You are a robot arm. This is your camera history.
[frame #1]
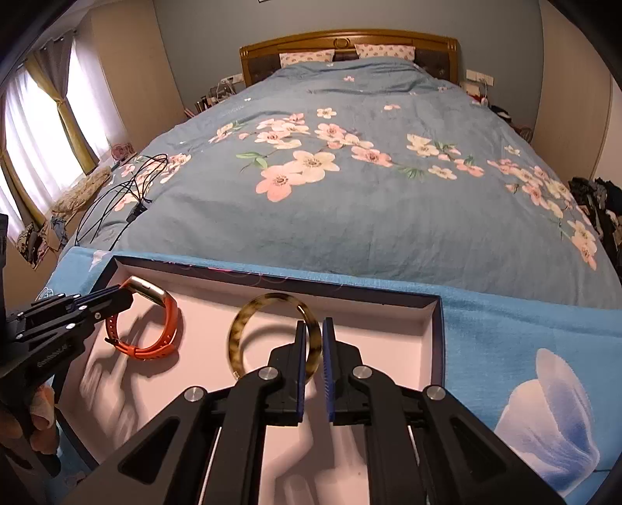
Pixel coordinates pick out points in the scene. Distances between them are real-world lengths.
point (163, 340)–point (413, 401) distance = 16.3 cm
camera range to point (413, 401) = 6.4 cm
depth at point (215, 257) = 34.9 cm
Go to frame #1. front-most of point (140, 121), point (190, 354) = point (190, 354)
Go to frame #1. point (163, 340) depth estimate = 14.5 cm
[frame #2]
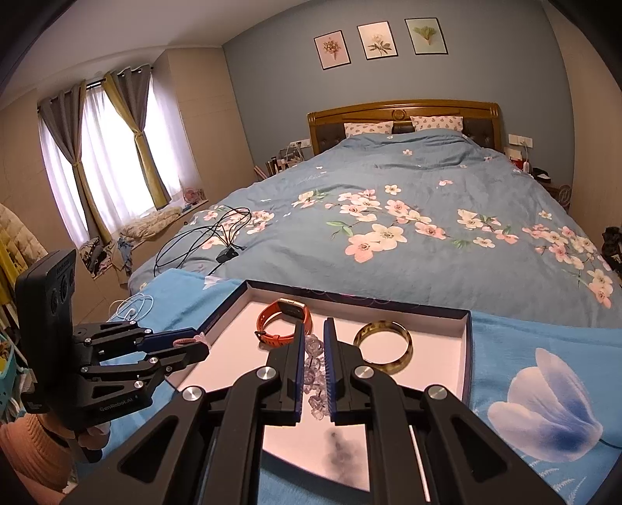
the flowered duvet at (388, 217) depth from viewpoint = 60.1 cm
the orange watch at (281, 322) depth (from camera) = 29.8 cm
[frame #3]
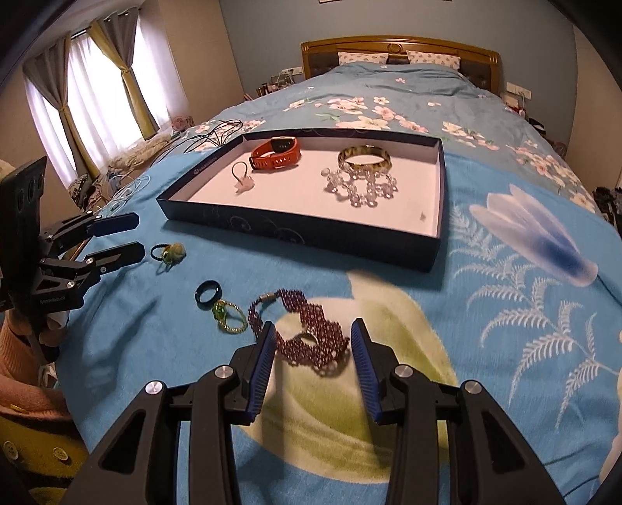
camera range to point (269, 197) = 23.8 cm
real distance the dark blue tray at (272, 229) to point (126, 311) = 16.0 cm
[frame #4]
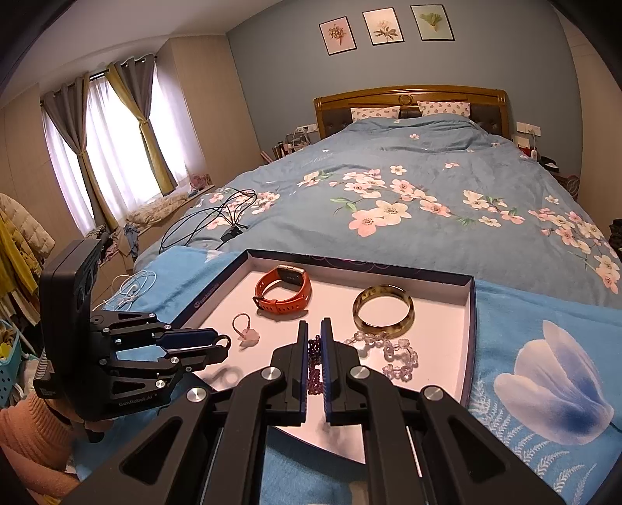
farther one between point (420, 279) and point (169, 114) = point (169, 114)
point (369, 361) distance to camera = 19.3 cm
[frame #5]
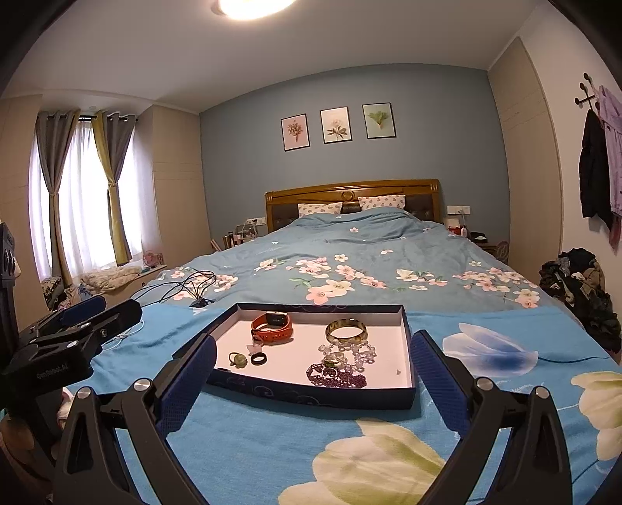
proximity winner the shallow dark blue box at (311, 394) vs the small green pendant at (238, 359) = the shallow dark blue box
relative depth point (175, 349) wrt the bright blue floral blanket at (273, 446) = 16.1 cm
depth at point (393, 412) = 19.5 cm
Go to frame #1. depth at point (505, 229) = 27.9 cm
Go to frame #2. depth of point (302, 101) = 201.5 cm
